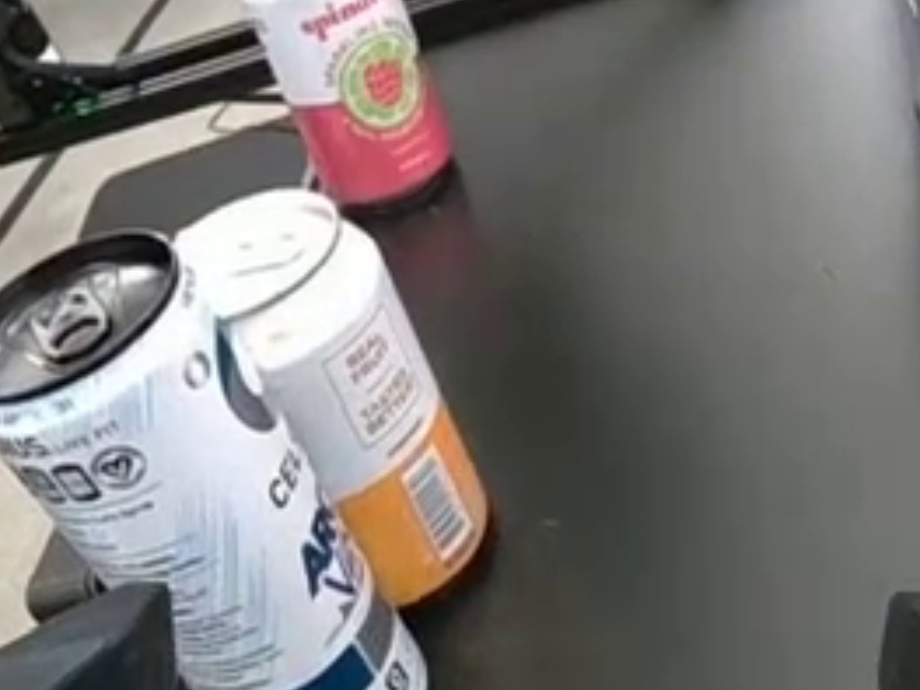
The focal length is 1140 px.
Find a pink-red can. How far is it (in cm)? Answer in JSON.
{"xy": [337, 36], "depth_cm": 49.9}
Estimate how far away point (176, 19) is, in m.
3.425
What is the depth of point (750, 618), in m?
0.323
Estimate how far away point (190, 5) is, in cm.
350.1
